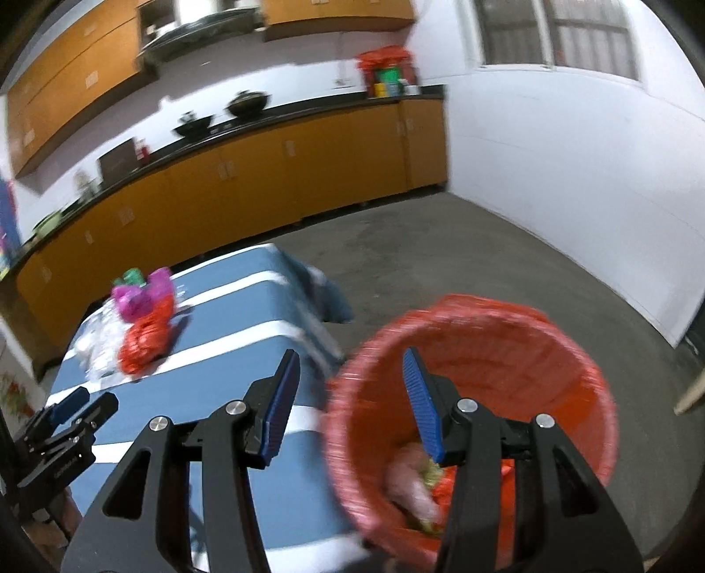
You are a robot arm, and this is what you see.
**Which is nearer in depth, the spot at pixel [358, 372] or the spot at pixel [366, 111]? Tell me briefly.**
Looks like the spot at pixel [358, 372].

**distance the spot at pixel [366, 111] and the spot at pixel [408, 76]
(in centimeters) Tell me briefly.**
That's roughly 66.0 cm.

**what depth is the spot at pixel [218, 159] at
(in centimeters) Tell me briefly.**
It's about 135.4 cm away.

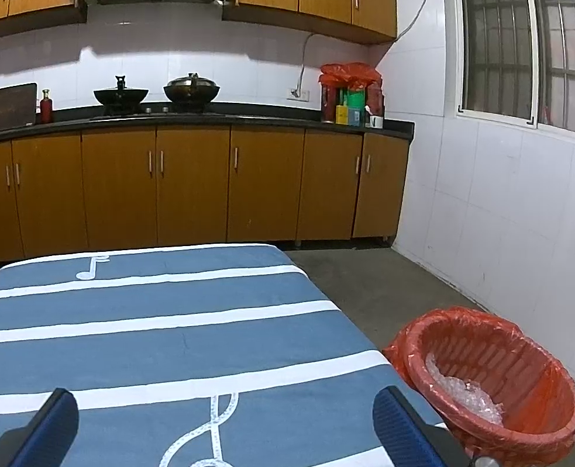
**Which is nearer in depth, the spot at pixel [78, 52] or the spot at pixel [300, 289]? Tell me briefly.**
Looks like the spot at pixel [300, 289].

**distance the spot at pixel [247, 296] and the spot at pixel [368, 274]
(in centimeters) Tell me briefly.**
That's roughly 155.1 cm.

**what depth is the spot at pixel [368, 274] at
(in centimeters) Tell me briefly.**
It's about 197.7 cm away.

